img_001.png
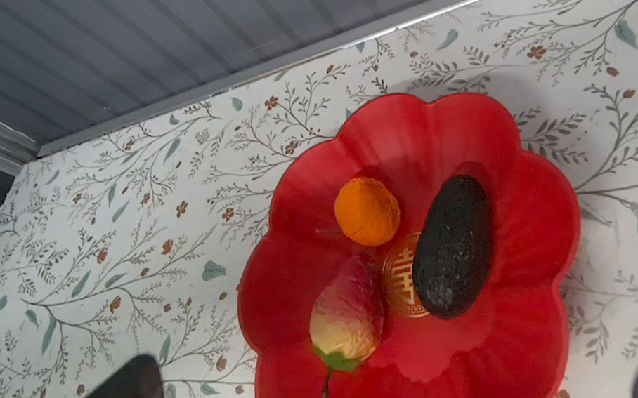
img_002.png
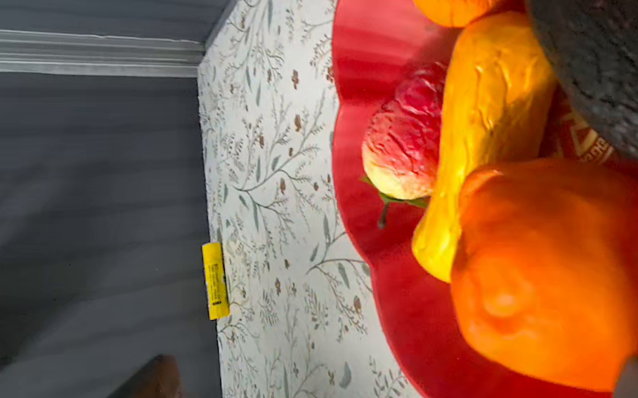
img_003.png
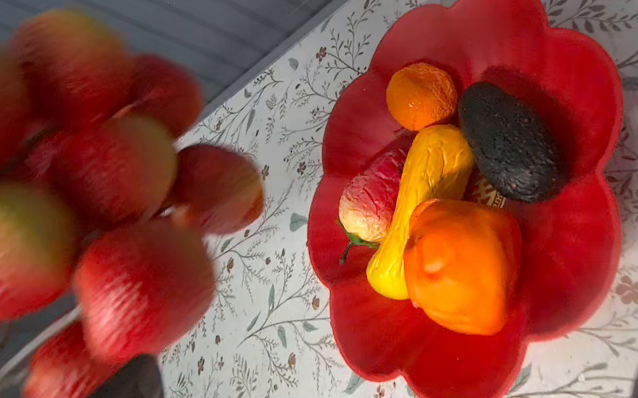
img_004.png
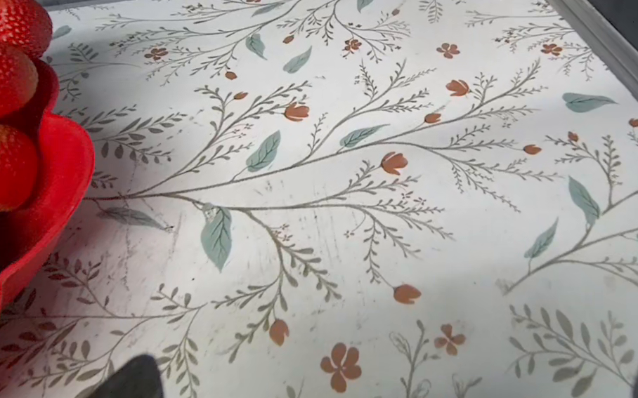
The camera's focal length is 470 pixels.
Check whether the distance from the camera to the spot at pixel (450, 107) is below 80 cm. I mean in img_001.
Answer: yes
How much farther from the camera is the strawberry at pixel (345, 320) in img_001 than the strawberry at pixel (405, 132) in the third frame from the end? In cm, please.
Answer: 11.7
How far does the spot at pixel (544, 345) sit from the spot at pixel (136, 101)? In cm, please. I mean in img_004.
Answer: 27.5
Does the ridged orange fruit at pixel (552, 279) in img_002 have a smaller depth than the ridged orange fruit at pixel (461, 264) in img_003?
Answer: yes
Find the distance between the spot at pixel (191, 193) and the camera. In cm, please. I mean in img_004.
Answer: 27.3
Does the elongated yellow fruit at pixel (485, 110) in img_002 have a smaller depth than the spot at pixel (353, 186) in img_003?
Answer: yes
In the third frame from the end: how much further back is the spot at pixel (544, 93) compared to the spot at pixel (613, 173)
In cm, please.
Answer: 3.3
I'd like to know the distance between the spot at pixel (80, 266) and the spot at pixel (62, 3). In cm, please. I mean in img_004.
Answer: 31.0
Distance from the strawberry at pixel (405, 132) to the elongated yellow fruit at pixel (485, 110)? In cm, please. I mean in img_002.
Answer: 4.6
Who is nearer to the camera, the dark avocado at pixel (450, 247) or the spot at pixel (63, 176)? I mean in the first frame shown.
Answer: dark avocado at pixel (450, 247)
